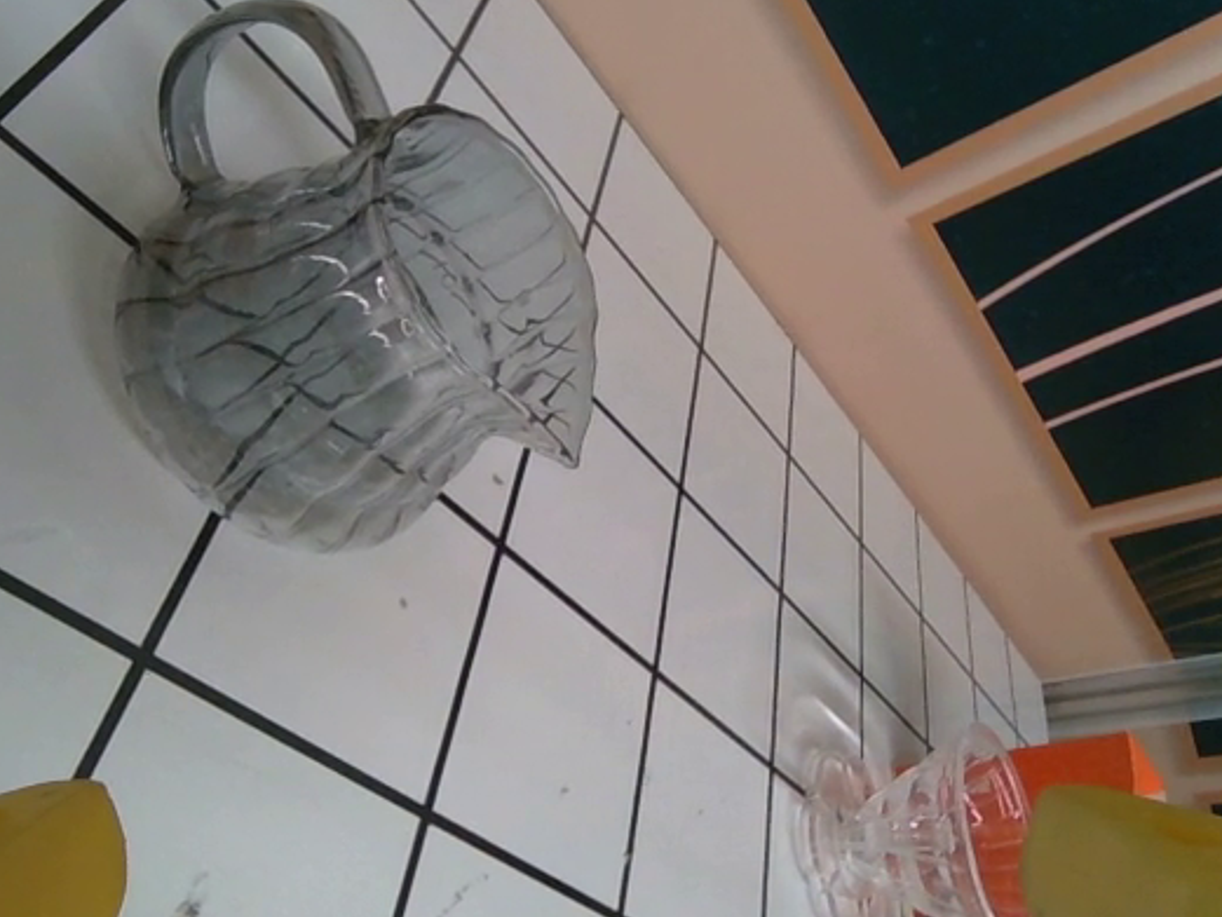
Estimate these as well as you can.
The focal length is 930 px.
the pitcher at (331, 327) camera depth: 20.8cm
grip width for the pitcher at (331, 327): 11.6cm
